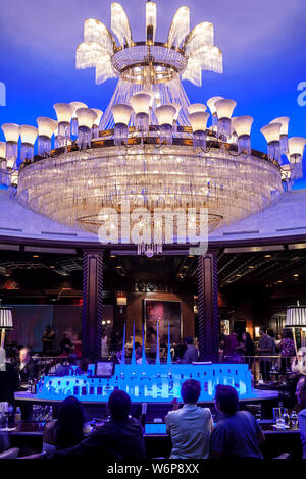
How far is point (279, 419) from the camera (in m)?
4.473
